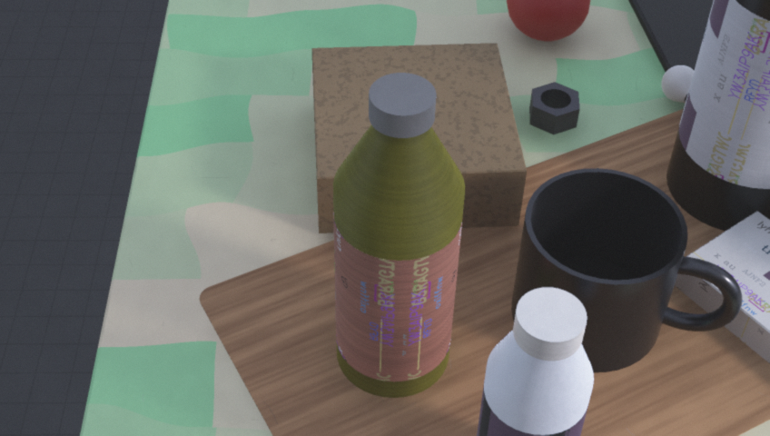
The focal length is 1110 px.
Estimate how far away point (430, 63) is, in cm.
73.2
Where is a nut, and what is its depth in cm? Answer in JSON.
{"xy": [554, 108], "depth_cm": 75.3}
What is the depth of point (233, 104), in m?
0.78
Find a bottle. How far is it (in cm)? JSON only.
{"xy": [538, 371], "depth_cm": 47.5}
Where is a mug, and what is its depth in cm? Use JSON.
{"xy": [615, 245], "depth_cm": 65.9}
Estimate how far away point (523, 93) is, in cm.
79.0
